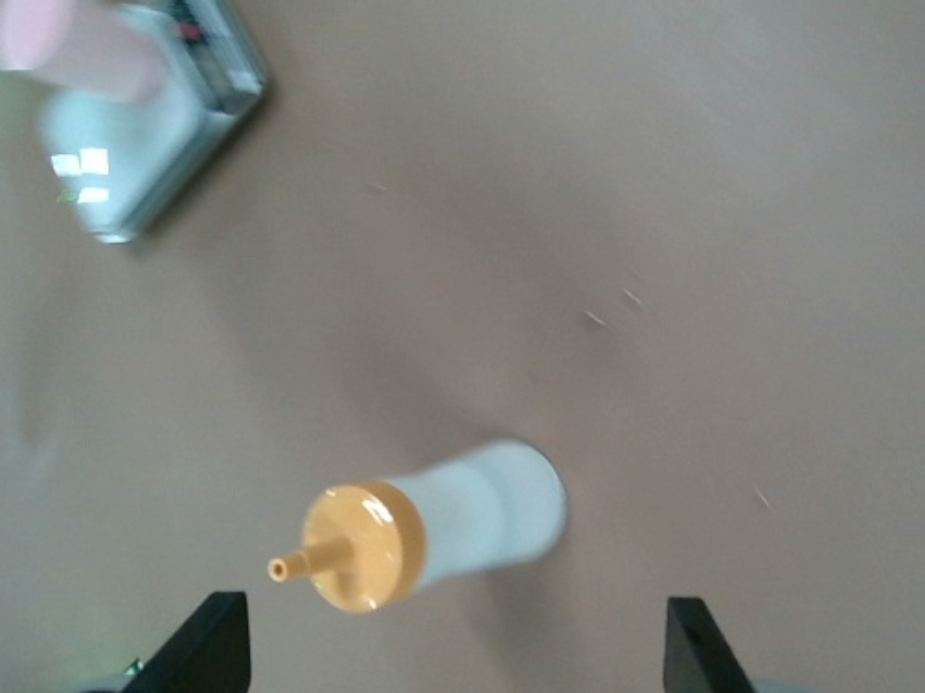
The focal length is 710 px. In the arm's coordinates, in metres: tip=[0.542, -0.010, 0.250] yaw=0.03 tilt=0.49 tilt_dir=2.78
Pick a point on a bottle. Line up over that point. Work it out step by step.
Bottle: at (385, 537)
Spot straight below the gripper: (692, 484)
Gap right in the image ≈ -0.082 m
Gap up in the image ≈ -0.005 m
Image right, in the arm's axes = (cos(yaw), sin(yaw)) = (cos(0.03), sin(0.03)) = (1.000, 0.030)
Image up, in the arm's axes = (-sin(yaw), cos(yaw)) = (-0.030, 1.000)
Move = gap right × image right + gap up × image up = -0.082 × (1.000, 0.030) + (-0.005) × (-0.030, 1.000) = (-0.082, -0.007) m
Goal = tip + move = (0.542, -0.010) + (-0.082, -0.007) = (0.460, -0.017) m
Distance to move = √((-0.082)² + (-0.007)²) = 0.082 m
Already lined up (within 0.02 m)? 0.082 ≥ 0.02, so no
